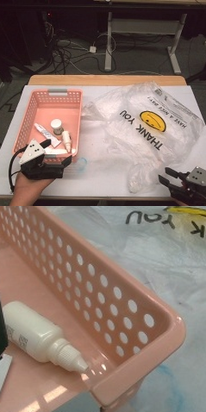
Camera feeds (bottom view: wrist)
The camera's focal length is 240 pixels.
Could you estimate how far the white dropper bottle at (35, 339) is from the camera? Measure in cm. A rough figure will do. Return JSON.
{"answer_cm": 18}

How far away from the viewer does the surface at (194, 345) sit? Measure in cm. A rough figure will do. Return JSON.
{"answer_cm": 22}

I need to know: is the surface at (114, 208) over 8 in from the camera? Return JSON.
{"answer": true}

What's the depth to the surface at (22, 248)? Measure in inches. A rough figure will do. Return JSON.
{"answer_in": 11}

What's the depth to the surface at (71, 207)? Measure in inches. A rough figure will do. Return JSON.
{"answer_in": 16}

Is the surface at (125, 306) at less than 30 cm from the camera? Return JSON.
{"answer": true}

